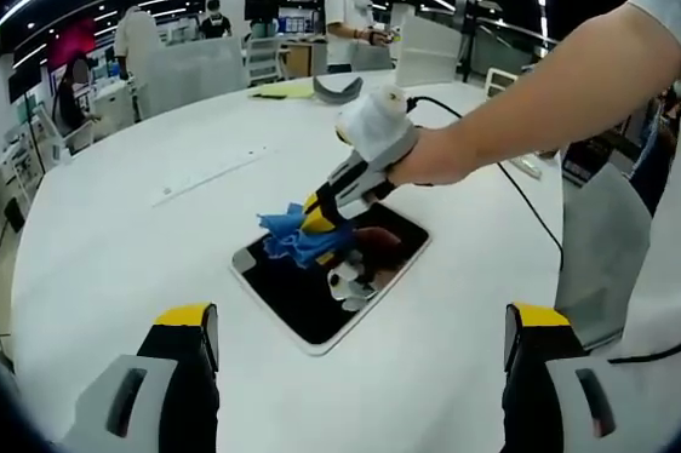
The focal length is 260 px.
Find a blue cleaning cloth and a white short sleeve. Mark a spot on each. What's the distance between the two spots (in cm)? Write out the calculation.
Blue cleaning cloth: pixel (287, 240), depth ≈ 30.8 cm
White short sleeve: pixel (333, 4), depth ≈ 126.9 cm
Difference across the image ≈ 125.3 cm
Depth difference = 126.9 − 30.8 = 96.1 cm
Total distance = √(difference across the image² + depth difference²) = √(125.3² + 96.1²) = 157.9 cm
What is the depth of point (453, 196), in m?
0.449
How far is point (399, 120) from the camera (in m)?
0.244
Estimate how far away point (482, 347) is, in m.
0.222
